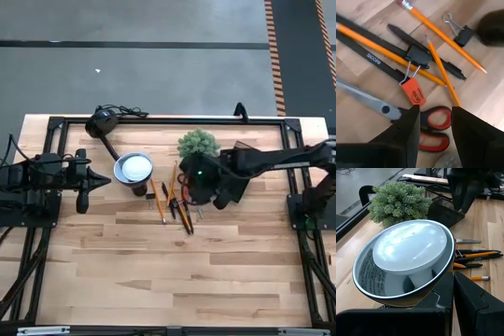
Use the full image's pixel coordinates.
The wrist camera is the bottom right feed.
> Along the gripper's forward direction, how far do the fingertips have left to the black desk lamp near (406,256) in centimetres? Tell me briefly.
Roughly 5.9 centimeters.
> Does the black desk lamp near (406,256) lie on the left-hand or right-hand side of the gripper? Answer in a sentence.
The answer is left.
